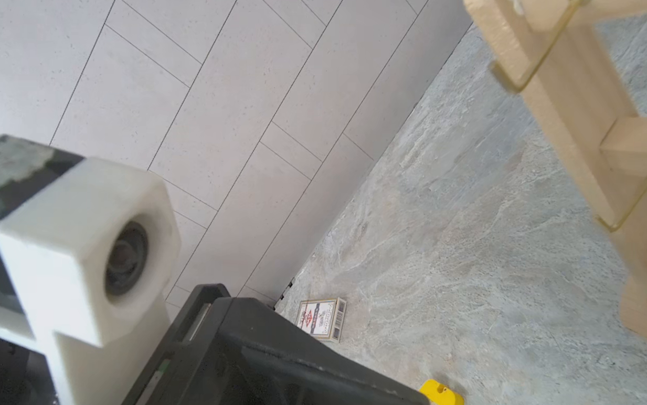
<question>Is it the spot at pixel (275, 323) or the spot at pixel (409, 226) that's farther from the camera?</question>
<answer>spot at pixel (409, 226)</answer>
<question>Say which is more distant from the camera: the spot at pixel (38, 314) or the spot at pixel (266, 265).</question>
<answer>spot at pixel (266, 265)</answer>
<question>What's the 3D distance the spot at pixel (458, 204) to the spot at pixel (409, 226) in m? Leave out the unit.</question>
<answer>0.073</answer>
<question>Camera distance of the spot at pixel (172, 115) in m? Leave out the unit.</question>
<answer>0.578</answer>
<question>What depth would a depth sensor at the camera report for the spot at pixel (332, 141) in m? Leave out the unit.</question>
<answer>0.695</answer>
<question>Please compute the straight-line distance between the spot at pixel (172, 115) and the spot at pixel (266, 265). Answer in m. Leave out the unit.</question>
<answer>0.315</answer>
